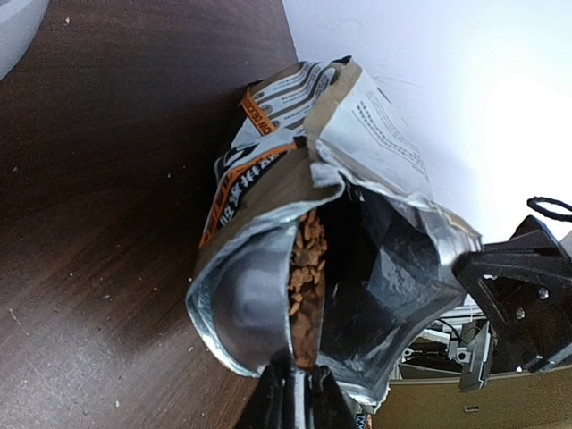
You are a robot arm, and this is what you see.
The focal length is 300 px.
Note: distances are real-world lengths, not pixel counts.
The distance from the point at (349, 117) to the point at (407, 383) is 302.2 centimeters.
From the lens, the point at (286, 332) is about 8.7 centimeters away.
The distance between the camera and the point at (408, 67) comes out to 56.4 centimeters.
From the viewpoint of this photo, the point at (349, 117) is 17.0 centimeters away.
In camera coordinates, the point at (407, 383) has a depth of 249.2 centimeters.
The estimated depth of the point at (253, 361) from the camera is 9.4 centimeters.
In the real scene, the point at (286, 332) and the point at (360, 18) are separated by 68.6 centimeters, point to point.
